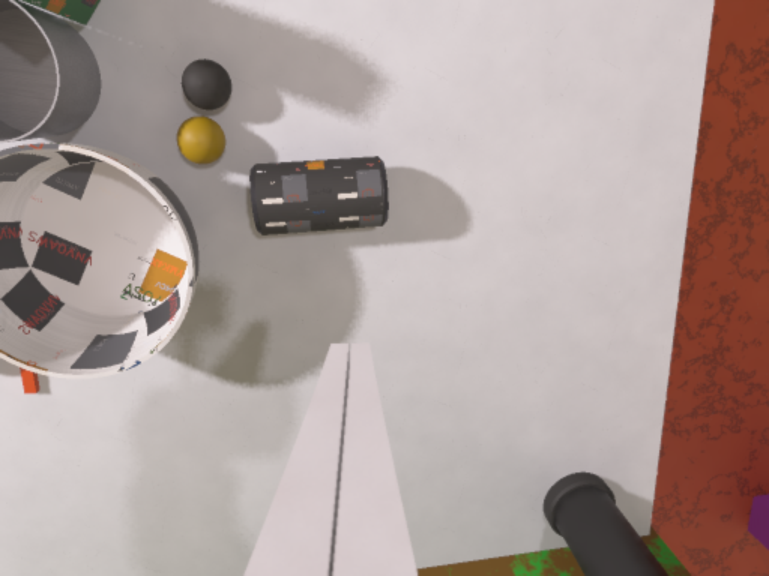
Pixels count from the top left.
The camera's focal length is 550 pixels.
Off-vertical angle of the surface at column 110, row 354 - 6 deg
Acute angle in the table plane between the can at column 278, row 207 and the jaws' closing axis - 2 deg
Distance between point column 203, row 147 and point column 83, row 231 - 152 millimeters
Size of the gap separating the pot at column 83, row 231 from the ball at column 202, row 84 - 70 millimeters
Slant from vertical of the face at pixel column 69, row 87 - 1 deg
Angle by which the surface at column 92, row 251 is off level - 0 deg
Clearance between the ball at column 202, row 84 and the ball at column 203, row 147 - 6 millimeters
